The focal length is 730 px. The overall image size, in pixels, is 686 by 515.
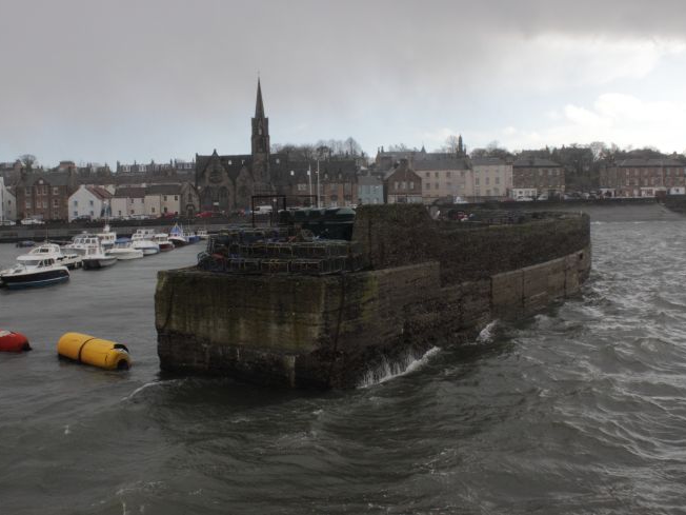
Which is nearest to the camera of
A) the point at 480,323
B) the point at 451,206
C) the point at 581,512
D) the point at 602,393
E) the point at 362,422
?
the point at 581,512

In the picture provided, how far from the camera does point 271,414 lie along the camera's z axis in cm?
1407

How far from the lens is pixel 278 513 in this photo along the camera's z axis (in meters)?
10.4

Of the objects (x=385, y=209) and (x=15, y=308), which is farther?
(x=15, y=308)

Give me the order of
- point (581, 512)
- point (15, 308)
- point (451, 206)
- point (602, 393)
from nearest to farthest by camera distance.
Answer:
point (581, 512) < point (602, 393) < point (15, 308) < point (451, 206)

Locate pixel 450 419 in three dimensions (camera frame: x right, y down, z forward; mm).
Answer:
(2107, 3179, 14390)

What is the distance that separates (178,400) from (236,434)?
251 centimetres

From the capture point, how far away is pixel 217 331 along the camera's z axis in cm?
1622

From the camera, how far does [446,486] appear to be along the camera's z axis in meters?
11.4

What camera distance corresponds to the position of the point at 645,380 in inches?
701

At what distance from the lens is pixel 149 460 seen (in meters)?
12.3

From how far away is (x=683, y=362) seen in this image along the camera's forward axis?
19.6m

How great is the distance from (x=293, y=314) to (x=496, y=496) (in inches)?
223

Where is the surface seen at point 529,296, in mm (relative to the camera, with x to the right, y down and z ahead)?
(6682, 1399, 26504)

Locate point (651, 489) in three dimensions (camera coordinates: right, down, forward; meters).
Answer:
(4.80, 3.61, 11.63)

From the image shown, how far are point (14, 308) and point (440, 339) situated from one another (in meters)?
20.9

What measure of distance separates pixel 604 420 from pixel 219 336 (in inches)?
324

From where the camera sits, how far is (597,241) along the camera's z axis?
68.3 m

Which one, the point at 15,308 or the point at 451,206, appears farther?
the point at 451,206

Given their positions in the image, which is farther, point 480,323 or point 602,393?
point 480,323

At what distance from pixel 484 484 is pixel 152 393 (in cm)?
776

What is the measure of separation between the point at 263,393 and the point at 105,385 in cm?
435

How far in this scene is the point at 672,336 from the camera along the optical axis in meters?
22.8
